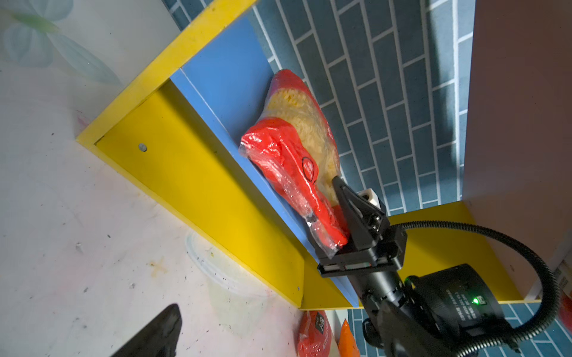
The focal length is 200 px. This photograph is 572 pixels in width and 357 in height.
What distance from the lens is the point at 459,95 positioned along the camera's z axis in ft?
1.26

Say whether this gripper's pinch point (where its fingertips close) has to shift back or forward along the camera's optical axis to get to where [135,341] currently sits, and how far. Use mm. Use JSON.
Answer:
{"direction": "back", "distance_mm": 25}

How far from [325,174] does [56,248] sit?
24.6 cm

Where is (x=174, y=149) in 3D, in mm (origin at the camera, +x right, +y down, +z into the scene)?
(-145, -59, 279)

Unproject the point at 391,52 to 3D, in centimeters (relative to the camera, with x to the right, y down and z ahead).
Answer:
(20.4, -24.2, 36.3)

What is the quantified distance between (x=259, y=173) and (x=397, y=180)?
464 millimetres

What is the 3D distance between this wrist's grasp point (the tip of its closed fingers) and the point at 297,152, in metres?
0.12

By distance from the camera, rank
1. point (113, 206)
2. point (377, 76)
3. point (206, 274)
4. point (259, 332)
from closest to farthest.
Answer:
point (113, 206) → point (206, 274) → point (259, 332) → point (377, 76)

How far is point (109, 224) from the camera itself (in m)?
0.20

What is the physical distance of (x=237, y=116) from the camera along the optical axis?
19.0 centimetres

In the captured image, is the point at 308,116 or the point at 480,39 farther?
the point at 480,39

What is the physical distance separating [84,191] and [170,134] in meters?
0.12

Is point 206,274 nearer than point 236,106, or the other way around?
point 236,106

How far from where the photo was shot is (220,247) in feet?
1.04

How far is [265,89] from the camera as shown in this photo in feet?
0.88

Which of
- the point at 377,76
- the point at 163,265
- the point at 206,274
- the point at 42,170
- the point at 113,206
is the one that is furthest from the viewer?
the point at 377,76

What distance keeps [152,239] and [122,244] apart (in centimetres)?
3.1

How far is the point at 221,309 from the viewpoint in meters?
0.30

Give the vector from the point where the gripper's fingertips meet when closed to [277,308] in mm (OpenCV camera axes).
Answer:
(-1, 170, 323)

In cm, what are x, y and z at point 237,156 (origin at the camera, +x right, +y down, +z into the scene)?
(-3.8, -3.3, 18.6)

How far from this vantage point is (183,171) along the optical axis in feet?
0.93

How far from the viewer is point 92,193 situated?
19.7 cm

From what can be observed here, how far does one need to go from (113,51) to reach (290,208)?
0.936ft

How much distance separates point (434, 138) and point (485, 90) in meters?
0.18

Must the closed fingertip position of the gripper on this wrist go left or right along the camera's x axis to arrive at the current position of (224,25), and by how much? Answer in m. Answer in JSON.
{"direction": "left", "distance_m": 0.031}

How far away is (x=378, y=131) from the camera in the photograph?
45.3 cm
